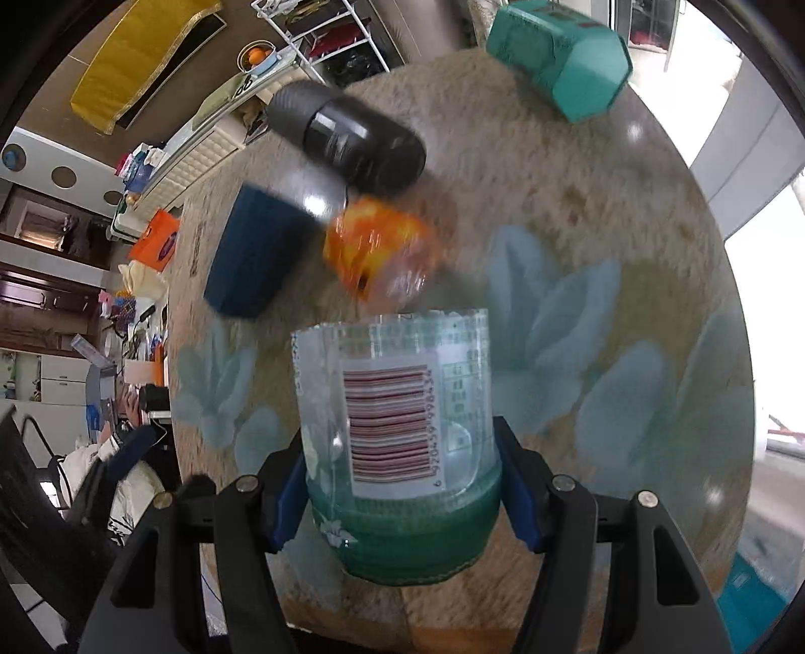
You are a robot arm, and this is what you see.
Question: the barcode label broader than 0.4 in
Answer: Yes

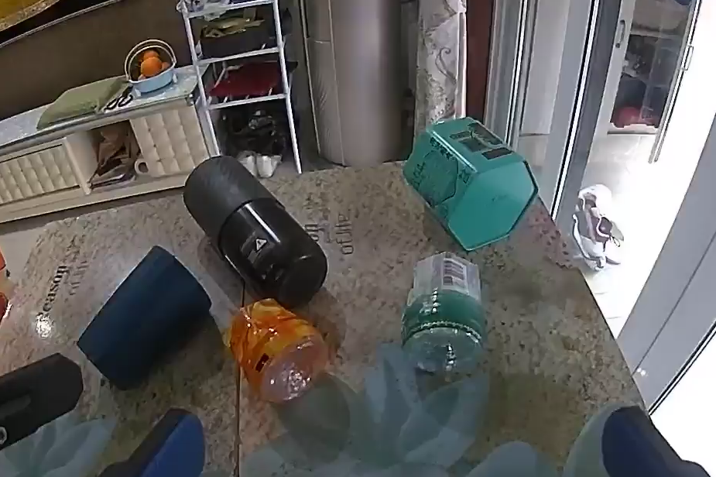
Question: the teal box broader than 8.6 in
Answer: No

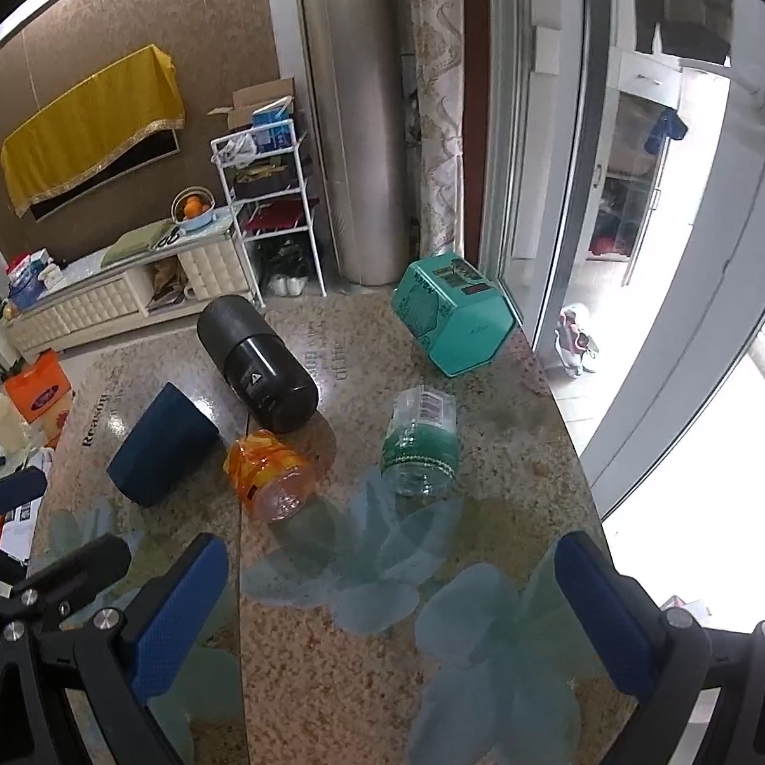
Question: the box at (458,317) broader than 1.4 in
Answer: Yes

